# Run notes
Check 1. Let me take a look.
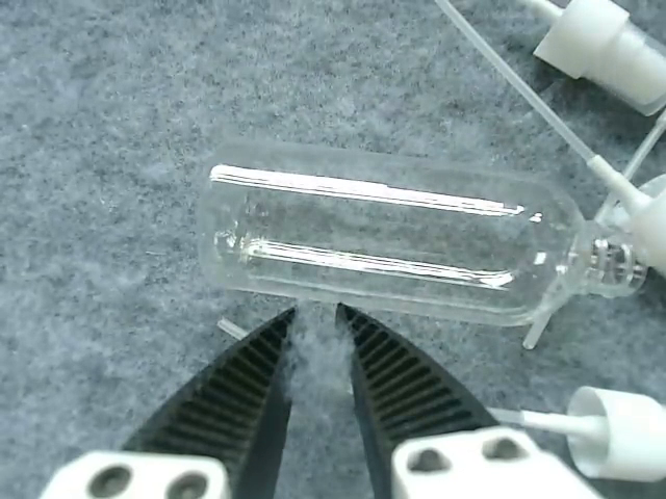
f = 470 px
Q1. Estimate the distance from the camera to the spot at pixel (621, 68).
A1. Around 13.6 cm.

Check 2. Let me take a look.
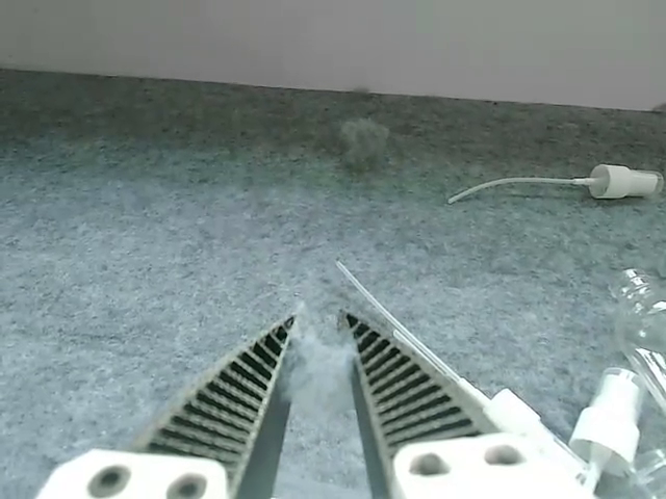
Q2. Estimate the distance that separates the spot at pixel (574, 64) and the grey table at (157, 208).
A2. Around 36.3 cm.

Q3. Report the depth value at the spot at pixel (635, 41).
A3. Around 38.6 cm.

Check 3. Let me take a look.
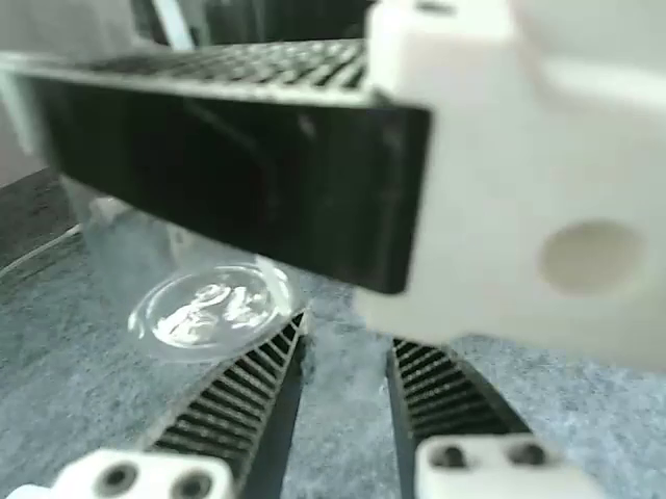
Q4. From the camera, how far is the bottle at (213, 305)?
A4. Around 28.0 cm.

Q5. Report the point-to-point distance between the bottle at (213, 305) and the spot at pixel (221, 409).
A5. Around 19.2 cm.

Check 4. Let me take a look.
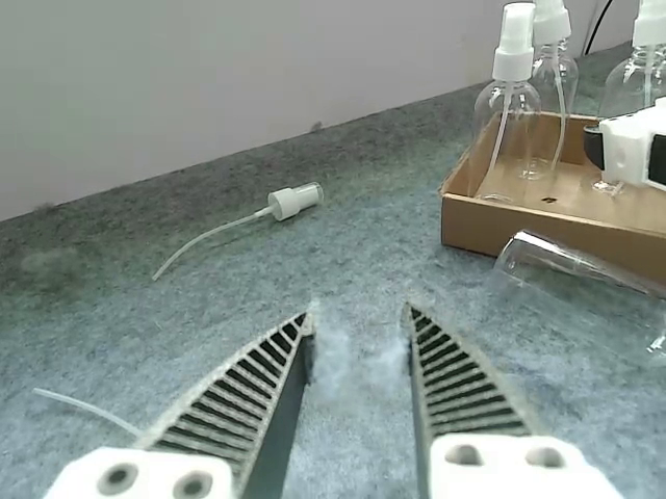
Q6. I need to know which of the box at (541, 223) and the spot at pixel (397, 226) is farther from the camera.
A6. The spot at pixel (397, 226).

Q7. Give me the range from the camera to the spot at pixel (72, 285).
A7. Around 33.4 cm.

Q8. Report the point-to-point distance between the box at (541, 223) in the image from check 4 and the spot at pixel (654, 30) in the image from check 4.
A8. Around 14.4 cm.

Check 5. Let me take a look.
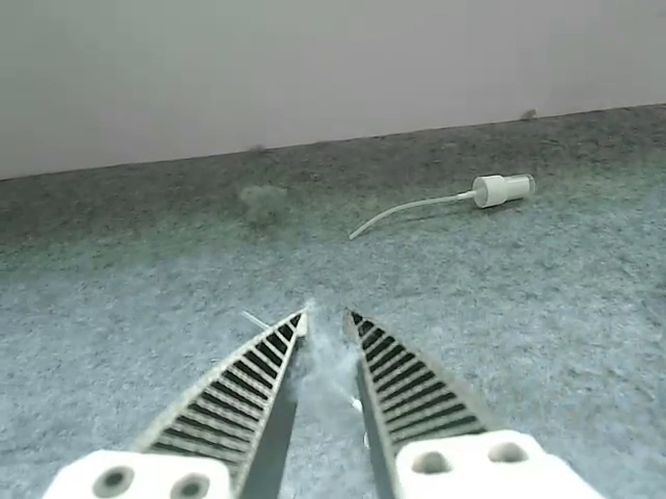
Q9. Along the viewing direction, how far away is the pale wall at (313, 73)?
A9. Around 42.3 cm.

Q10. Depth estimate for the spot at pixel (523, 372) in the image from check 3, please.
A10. Around 22.9 cm.

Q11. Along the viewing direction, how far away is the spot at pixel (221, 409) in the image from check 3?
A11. Around 9.4 cm.

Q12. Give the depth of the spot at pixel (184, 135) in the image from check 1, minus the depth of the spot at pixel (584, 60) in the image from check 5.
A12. -27.9 cm.

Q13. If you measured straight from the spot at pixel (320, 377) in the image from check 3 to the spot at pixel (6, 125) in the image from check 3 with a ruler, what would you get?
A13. Around 35.9 cm.

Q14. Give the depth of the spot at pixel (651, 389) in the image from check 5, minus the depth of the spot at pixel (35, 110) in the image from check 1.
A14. 6.4 cm.

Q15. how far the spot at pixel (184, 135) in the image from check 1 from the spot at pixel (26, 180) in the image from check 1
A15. Around 5.5 cm.

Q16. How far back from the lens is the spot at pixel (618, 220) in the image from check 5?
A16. Around 33.1 cm.

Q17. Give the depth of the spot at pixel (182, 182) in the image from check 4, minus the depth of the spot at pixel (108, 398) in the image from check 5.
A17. 19.1 cm.

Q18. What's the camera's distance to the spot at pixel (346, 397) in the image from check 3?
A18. Around 22.7 cm.

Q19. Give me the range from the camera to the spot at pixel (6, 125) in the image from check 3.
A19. Around 39.9 cm.

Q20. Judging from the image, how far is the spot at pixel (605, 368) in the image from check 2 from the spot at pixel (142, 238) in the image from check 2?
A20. Around 27.0 cm.

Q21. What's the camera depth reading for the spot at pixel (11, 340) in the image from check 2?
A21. Around 24.0 cm.

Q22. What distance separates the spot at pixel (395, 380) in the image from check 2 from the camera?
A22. Around 9.9 cm.

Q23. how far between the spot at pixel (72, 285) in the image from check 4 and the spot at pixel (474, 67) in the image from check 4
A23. Around 47.8 cm.

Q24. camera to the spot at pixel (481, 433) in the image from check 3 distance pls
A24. Around 9.1 cm.

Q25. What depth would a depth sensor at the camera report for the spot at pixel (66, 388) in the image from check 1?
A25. Around 14.5 cm.

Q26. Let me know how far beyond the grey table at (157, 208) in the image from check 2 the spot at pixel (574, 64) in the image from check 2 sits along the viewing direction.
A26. Around 8.8 cm.

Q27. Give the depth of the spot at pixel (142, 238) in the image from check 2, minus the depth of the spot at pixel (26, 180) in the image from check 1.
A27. 13.7 cm.

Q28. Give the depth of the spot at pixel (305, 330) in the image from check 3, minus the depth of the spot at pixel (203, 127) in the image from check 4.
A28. -32.3 cm.

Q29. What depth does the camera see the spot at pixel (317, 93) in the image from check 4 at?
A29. Around 48.5 cm.

